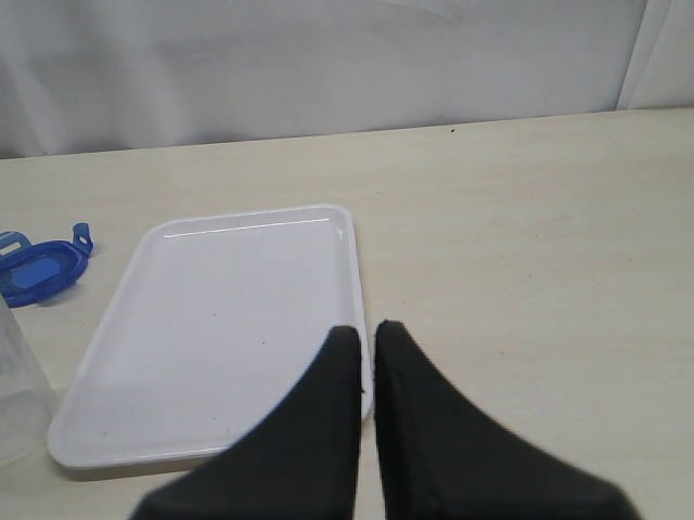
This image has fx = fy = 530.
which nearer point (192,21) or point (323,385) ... point (323,385)
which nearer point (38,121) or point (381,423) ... point (381,423)
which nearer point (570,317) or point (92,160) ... point (570,317)
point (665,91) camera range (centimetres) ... 62
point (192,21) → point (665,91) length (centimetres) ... 55
